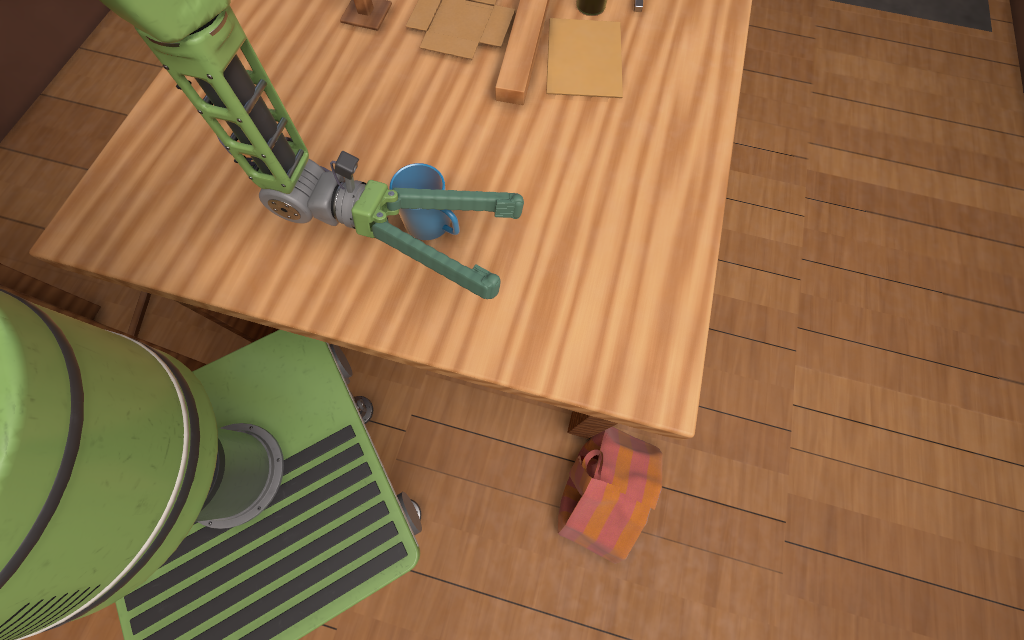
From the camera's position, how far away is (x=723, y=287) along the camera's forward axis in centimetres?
161.0

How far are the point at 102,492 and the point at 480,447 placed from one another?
106.4 centimetres

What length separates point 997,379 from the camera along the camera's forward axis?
1.508 m

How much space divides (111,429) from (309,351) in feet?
1.829

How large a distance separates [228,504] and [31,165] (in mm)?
1940

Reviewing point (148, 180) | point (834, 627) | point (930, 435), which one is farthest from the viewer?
point (930, 435)

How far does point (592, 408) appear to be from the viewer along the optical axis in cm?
71.4

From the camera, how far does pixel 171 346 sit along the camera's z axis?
150.9 centimetres

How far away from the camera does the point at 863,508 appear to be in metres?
1.365

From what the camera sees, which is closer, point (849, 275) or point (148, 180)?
point (148, 180)

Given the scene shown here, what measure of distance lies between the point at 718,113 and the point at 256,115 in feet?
2.790

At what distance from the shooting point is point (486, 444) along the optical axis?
1.414m

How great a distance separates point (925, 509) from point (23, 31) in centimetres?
366.7

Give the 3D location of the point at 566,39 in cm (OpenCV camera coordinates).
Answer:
(12.0, -61.7, 97.8)

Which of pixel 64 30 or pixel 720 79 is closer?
pixel 720 79

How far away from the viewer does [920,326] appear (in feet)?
5.149

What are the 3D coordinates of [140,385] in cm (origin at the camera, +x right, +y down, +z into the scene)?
(-40.3, 7.1, 48.3)

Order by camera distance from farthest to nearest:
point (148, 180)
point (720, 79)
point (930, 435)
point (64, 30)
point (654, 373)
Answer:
point (64, 30) > point (930, 435) > point (720, 79) > point (148, 180) > point (654, 373)

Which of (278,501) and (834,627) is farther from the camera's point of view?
(834,627)

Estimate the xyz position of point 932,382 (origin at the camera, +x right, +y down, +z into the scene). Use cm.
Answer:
(142.0, 21.1, 150.2)

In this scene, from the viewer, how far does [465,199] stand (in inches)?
26.68

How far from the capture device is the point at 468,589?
127.8 cm

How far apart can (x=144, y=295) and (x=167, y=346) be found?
0.213 metres
